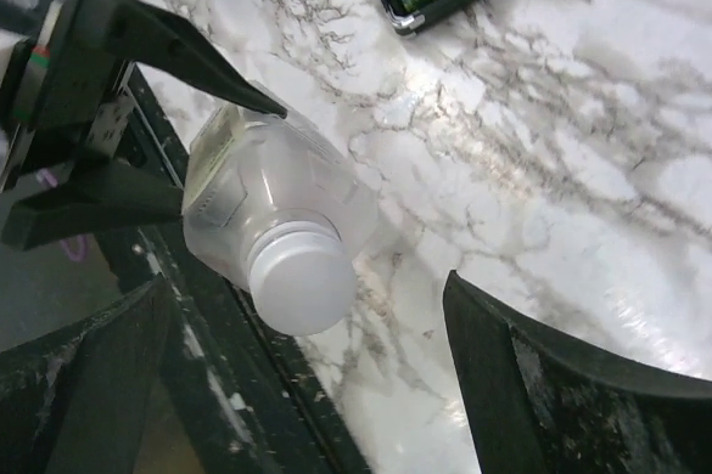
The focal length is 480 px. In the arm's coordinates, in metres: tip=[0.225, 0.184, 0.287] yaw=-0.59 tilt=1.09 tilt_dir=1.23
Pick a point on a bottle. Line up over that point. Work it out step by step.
Bottle: pixel (280, 215)
Where the gripper would land: (347, 290)
Offset right in the picture ≈ -0.030 m
Offset up in the picture ≈ 0.032 m
Picture right, in the arm's axes = (cos(yaw), sin(yaw)) = (cos(-0.59), sin(-0.59)) = (0.831, -0.556)
Picture up, in the arm's axes = (-sin(yaw), cos(yaw)) = (0.556, 0.831)
Move = offset right · picture right + offset up · picture up = -0.030 · (0.831, -0.556) + 0.032 · (0.556, 0.831) = (-0.007, 0.043) m
Goal = tip + move = (0.225, 0.184) + (-0.007, 0.043) = (0.218, 0.227) m
Length of the move = √((-0.007)² + 0.043²) = 0.044 m
Lined up before moving (within 0.02 m)? 0.044 ≥ 0.02, so no
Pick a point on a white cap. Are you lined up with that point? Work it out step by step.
White cap: pixel (302, 280)
Where the gripper would land: (347, 290)
Offset right in the picture ≈ -0.012 m
Offset up in the picture ≈ 0.004 m
Picture right, in the arm's axes = (cos(yaw), sin(yaw)) = (cos(-0.59), sin(-0.59)) = (0.831, -0.556)
Picture up, in the arm's axes = (-sin(yaw), cos(yaw)) = (0.556, 0.831)
Move = offset right · picture right + offset up · picture up = -0.012 · (0.831, -0.556) + 0.004 · (0.556, 0.831) = (-0.008, 0.010) m
Goal = tip + move = (0.225, 0.184) + (-0.008, 0.010) = (0.217, 0.194) m
Length of the move = √((-0.008)² + 0.010²) = 0.013 m
Lined up (within 0.02 m)? 0.013 < 0.02, so yes
